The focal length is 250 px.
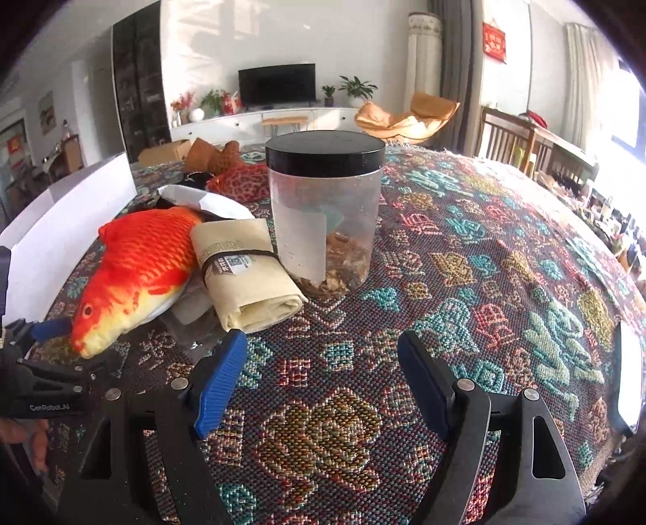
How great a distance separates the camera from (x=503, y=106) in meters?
1.574

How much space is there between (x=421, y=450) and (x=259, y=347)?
0.427ft

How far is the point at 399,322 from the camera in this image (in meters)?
0.185

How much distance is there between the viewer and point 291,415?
0.132 m

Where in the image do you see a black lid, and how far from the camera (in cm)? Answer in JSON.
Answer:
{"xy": [326, 155], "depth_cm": 13.0}

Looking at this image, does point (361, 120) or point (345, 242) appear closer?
point (345, 242)

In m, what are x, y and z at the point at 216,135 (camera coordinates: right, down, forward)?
(-1.197, -1.528, 2.429)

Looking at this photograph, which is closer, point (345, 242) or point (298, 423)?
point (298, 423)

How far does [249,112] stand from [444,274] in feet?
9.320

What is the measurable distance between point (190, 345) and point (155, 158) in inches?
118.11

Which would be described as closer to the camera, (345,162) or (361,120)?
(345,162)

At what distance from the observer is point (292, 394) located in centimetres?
14.3

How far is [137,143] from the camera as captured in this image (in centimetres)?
232.9

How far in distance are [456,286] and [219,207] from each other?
9.84 inches

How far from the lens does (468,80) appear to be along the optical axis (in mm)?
1577

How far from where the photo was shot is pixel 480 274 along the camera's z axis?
0.222 m

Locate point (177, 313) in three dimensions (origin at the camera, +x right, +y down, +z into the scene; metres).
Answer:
(-0.115, 0.037, 0.176)

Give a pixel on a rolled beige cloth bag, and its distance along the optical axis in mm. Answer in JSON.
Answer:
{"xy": [246, 275], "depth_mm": 163}

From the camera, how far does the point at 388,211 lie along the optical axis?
0.315 m

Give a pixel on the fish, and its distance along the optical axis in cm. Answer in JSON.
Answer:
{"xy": [133, 275], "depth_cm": 14.9}
